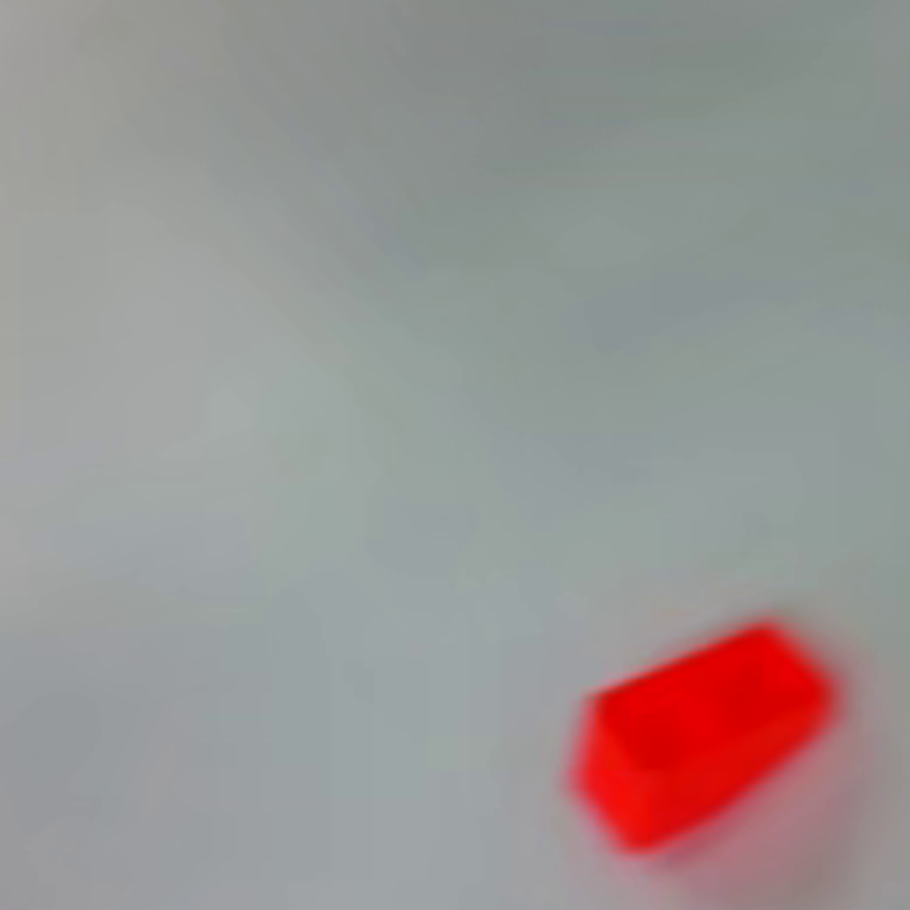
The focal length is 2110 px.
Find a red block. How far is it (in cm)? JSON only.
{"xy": [677, 740], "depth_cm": 28.3}
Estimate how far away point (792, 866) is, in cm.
29.2
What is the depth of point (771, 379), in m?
0.322
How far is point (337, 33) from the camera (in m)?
0.376
